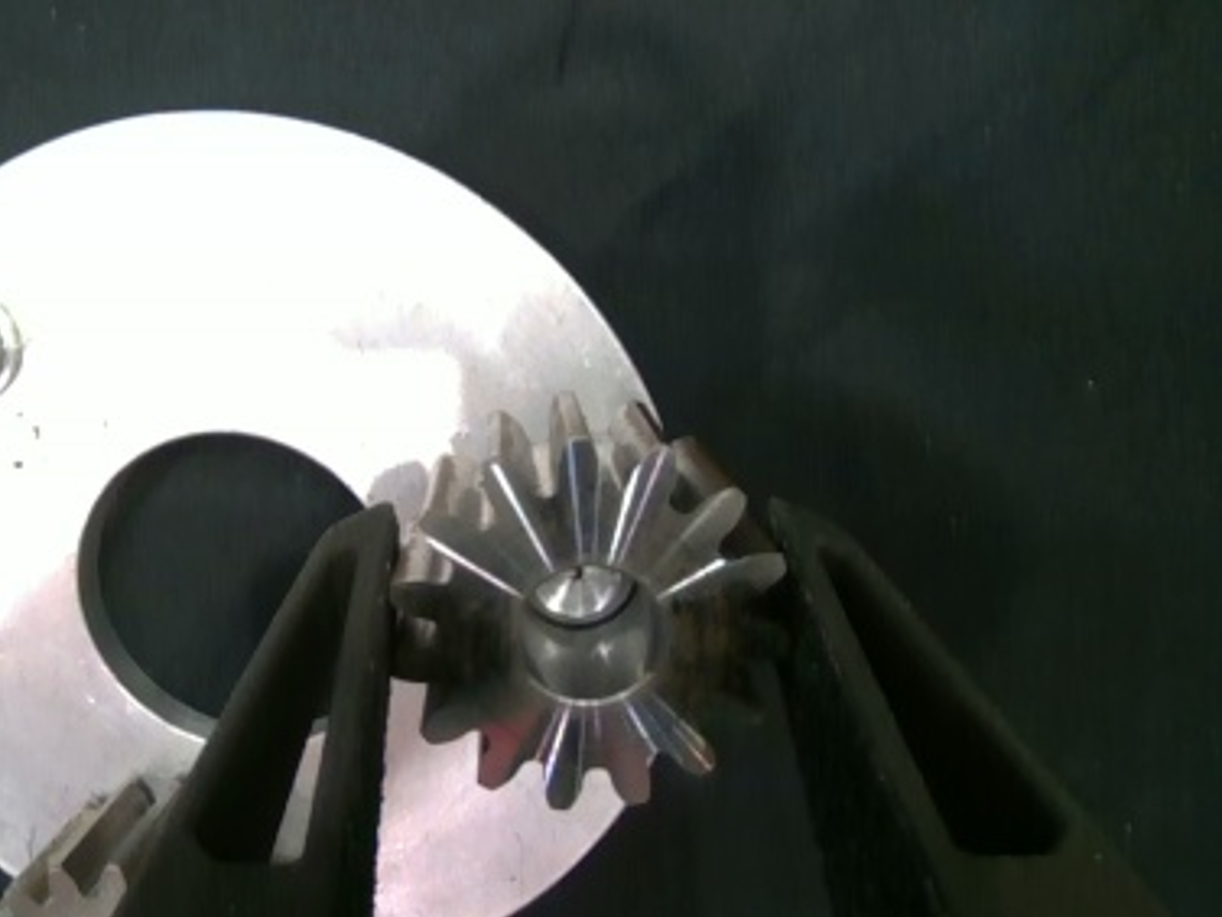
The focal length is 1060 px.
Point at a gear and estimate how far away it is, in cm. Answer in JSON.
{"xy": [570, 586], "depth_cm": 10.7}
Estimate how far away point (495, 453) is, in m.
0.112
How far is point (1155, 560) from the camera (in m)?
0.152
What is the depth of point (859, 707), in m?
0.089
